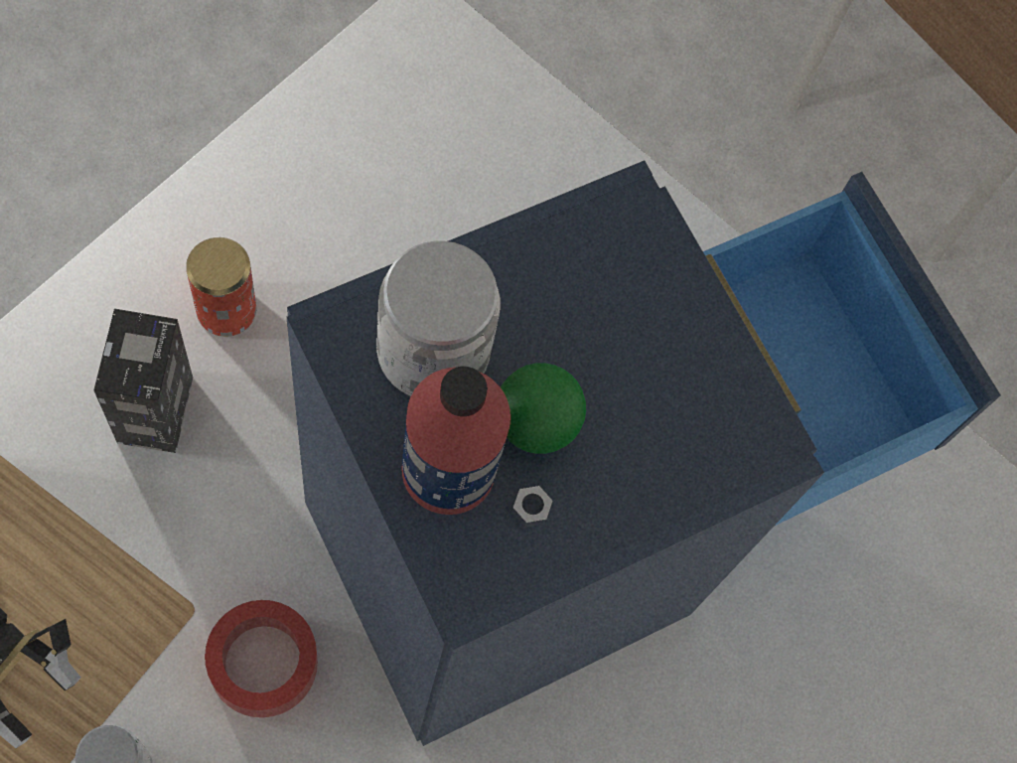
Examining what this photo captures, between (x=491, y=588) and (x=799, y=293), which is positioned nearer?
(x=491, y=588)

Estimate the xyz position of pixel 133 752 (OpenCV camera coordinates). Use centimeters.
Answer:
(-34.3, 33.9, 145.0)

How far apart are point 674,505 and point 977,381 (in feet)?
1.349

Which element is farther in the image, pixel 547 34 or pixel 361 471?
pixel 547 34

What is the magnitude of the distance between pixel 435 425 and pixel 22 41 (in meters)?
2.043

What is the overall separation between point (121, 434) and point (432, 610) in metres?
0.633

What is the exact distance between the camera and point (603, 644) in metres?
1.544

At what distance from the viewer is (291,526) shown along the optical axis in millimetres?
1676

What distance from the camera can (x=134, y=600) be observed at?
1.633 meters

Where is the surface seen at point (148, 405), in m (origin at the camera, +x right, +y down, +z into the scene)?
(-0.353, 0.024, 1.555)

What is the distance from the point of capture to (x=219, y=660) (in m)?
1.573

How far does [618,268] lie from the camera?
1.249 meters

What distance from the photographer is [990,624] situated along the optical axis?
1.709 m

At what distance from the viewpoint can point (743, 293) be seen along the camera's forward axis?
1617 mm

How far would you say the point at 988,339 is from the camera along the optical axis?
109.23 inches

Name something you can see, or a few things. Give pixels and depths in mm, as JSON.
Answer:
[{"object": "bottle", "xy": [454, 439], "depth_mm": 1040}]

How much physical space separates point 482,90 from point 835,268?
0.514 meters

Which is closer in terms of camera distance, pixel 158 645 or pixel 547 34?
pixel 158 645
